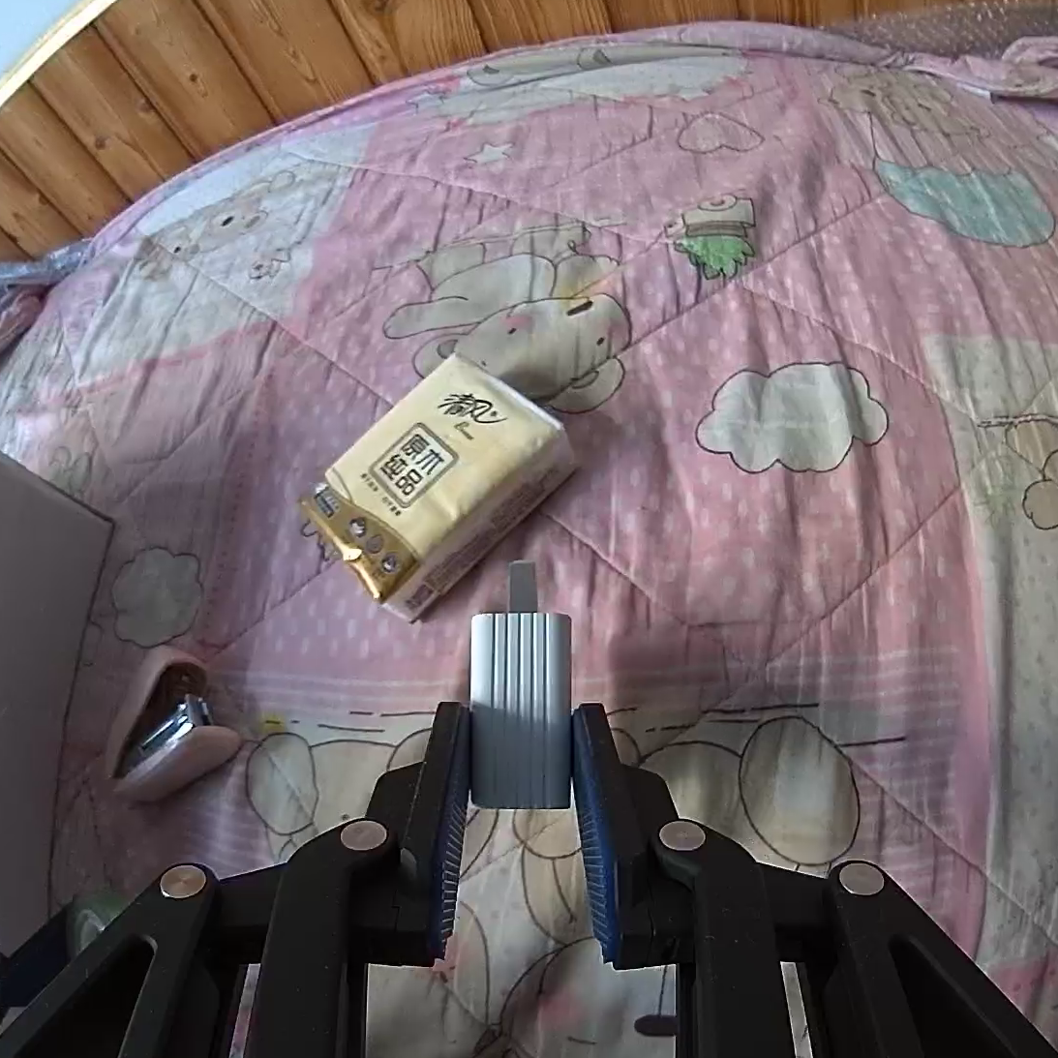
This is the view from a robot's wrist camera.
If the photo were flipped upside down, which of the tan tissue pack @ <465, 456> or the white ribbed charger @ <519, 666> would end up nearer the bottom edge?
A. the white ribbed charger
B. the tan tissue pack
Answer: B.
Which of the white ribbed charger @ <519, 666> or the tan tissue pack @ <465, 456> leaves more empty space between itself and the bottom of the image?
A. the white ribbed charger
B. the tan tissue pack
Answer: B.
